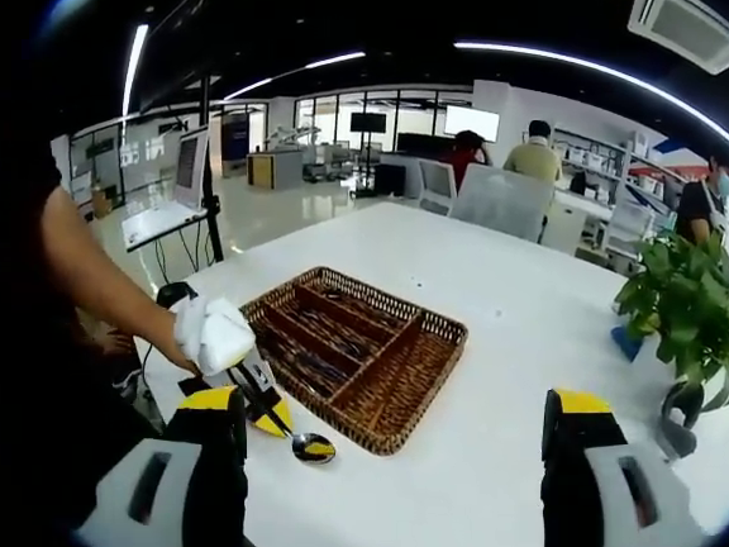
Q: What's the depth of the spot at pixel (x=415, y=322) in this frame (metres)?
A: 0.461 m
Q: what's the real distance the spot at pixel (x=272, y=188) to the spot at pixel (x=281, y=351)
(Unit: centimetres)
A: 510.1 cm
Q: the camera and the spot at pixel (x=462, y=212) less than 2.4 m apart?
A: Yes
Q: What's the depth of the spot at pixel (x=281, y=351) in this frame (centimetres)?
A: 42.9 cm
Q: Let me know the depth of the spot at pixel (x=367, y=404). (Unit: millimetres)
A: 346 mm
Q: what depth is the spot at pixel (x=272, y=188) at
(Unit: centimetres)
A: 488.8 cm
